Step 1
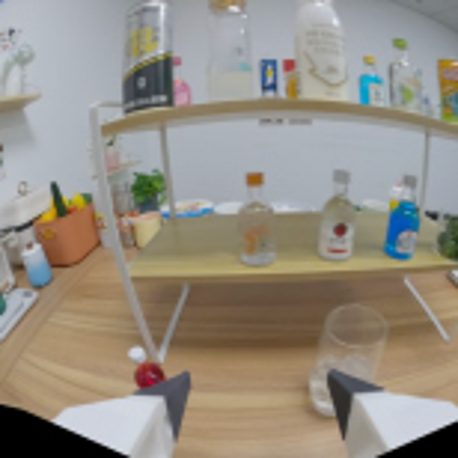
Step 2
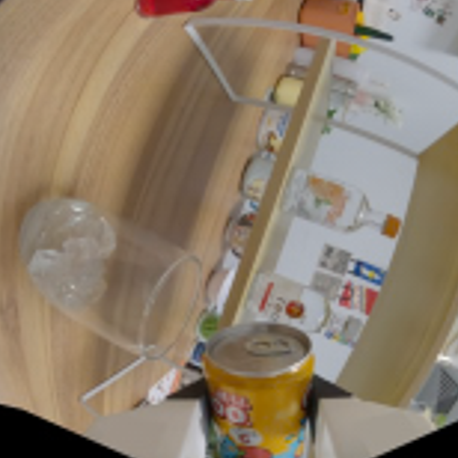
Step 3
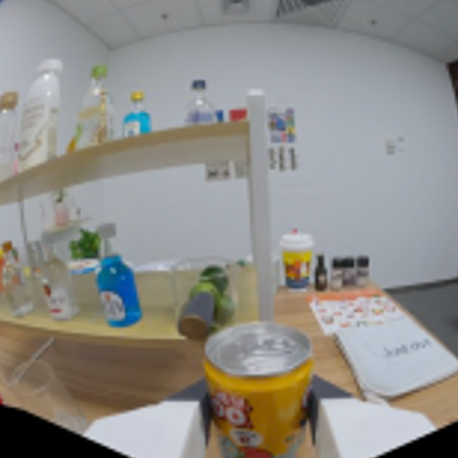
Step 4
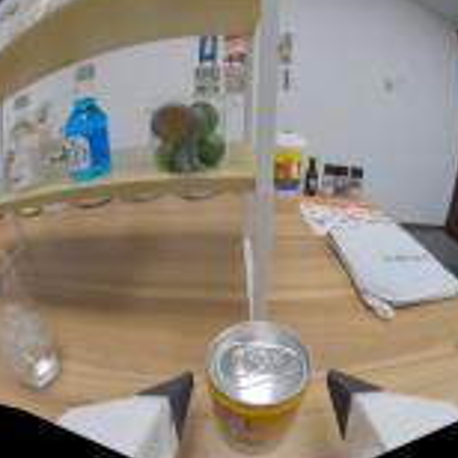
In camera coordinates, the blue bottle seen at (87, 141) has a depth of 0.172 meters.
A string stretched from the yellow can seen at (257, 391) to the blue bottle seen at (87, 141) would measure 0.200 meters.
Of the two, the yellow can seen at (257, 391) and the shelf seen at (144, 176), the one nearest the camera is the yellow can.
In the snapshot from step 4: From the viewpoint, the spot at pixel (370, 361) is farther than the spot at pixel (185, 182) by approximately 0.028 meters.
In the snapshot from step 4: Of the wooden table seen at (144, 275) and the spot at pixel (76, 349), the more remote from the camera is the wooden table seen at (144, 275).
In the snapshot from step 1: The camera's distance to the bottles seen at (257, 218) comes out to 0.256 meters.
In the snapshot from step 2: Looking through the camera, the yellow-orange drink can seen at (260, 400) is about 0.080 meters away.
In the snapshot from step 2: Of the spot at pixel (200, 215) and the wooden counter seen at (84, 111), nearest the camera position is the wooden counter seen at (84, 111).
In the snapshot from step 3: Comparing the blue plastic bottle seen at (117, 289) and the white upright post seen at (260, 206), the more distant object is the blue plastic bottle.
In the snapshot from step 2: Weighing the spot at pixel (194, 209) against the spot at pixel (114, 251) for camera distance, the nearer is the spot at pixel (114, 251).
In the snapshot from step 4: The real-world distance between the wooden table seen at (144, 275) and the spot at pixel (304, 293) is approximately 0.214 meters.
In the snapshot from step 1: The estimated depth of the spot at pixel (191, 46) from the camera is 1.694 meters.
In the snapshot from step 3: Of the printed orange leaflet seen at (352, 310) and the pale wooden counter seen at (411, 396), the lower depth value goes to the pale wooden counter.
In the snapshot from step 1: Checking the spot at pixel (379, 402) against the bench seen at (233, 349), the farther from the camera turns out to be the bench seen at (233, 349).
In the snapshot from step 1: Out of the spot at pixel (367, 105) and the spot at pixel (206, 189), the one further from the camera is the spot at pixel (206, 189).
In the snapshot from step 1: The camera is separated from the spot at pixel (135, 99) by 0.219 meters.
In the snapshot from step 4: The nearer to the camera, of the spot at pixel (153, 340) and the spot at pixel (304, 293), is the spot at pixel (153, 340).
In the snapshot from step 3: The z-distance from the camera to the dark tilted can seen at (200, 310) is 0.160 meters.
